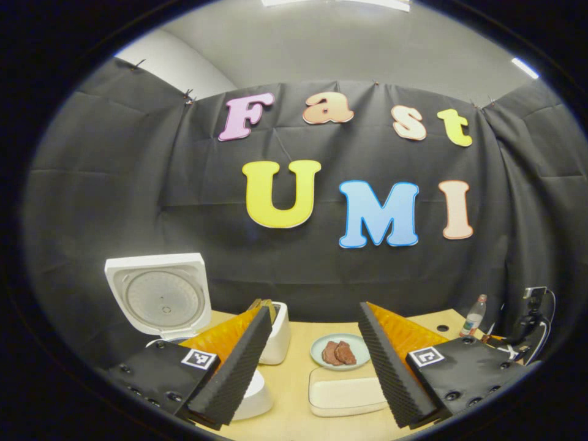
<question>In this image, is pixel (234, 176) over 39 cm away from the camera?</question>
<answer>yes</answer>
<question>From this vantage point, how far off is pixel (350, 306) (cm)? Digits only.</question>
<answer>80.7</answer>
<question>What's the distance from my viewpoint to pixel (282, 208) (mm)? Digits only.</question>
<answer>880</answer>
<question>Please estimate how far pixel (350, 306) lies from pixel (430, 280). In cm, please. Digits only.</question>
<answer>41.0</answer>
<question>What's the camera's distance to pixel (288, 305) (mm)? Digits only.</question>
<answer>855</answer>
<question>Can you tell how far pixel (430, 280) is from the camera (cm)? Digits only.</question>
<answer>70.5</answer>
